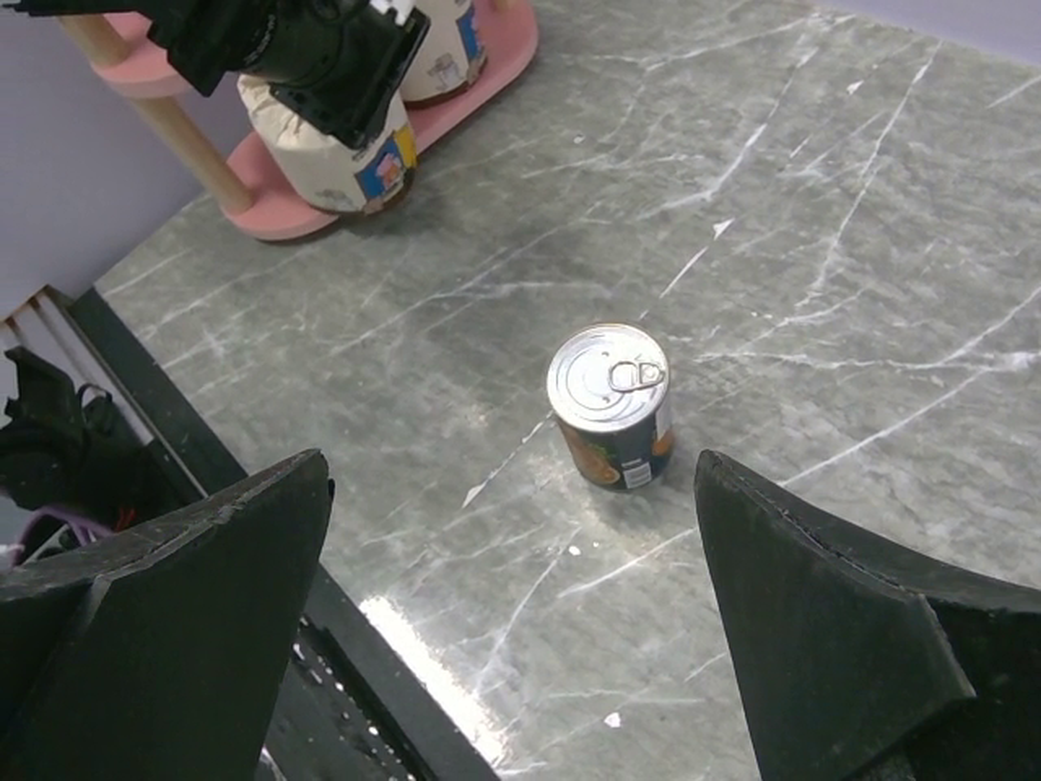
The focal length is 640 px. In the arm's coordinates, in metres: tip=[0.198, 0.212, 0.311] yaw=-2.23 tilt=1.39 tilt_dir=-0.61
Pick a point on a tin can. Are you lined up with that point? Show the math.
Tin can: pixel (609, 373)
Going straight down, the gripper lands at: (637, 641)
Gap right in the image ≈ 0.003 m
Gap up in the image ≈ 0.134 m
Image right, in the arm's axes = (cos(yaw), sin(yaw)) = (cos(-2.23), sin(-2.23)) = (-0.612, -0.790)
Image up, in the arm's axes = (-sin(yaw), cos(yaw)) = (0.790, -0.612)
Move = gap right × image right + gap up × image up = 0.003 × (-0.612, -0.790) + 0.134 × (0.790, -0.612) = (0.104, -0.084) m
Target = tip + move = (0.198, 0.212) + (0.104, -0.084) = (0.302, 0.128) m
Length of the move = √(0.104² + (-0.084)²) = 0.134 m
Lined up (within 0.02 m)? 0.134 ≥ 0.02, so no
